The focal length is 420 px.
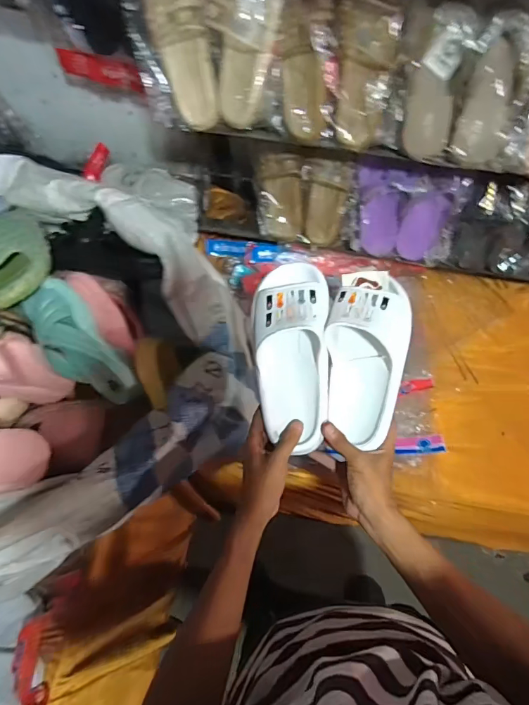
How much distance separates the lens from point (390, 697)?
32.0 centimetres

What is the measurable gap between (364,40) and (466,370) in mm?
631

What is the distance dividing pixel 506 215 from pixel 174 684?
896mm

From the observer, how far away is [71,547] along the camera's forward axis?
2.013 ft

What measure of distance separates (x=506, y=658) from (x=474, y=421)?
54.5 centimetres

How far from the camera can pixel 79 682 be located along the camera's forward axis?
74.0 cm

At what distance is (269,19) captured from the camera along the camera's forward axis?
0.611m

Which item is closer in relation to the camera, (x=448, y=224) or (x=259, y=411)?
(x=259, y=411)

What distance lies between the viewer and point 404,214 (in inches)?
31.78

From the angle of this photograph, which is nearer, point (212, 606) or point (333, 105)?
point (212, 606)

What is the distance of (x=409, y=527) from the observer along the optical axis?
17.53 inches

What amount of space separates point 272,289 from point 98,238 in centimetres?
29.8

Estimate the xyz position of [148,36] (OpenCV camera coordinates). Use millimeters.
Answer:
(-172, -477, 660)

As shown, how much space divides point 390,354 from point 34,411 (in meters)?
0.571

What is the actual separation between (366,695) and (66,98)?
137.6cm

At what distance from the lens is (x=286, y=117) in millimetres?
693

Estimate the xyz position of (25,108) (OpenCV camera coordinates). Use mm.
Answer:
(-647, -663, 1212)

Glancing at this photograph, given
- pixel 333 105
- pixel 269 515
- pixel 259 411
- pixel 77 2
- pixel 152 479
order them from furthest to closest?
pixel 77 2, pixel 333 105, pixel 152 479, pixel 259 411, pixel 269 515

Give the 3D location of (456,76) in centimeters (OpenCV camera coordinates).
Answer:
(28.0, -40.0, 59.9)

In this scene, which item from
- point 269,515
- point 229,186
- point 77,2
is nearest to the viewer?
point 269,515

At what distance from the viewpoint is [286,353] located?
1.729ft

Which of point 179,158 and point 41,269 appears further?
point 179,158

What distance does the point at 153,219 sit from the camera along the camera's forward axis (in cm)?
66.3
